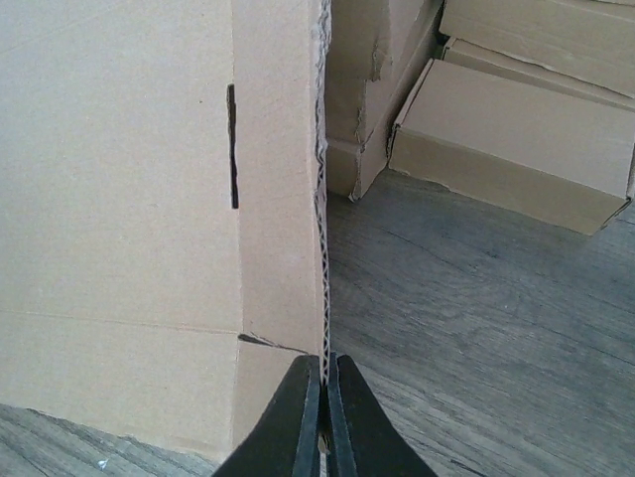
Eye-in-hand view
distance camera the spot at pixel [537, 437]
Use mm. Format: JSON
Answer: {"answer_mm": 251}
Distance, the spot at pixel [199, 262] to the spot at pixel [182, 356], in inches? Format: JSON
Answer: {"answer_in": 2.1}
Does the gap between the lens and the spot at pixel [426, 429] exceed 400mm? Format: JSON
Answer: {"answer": false}
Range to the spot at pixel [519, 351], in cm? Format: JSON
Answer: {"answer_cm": 27.7}
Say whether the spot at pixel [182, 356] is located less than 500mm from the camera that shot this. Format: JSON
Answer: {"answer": true}
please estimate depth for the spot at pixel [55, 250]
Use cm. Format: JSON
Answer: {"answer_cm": 25.1}
